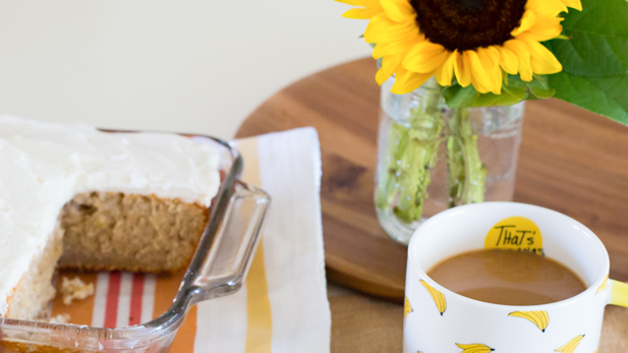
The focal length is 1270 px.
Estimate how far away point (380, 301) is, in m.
0.737
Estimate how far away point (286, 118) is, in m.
0.870
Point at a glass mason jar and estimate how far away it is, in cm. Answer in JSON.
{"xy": [441, 156], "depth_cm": 69.9}
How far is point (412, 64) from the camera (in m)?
0.608
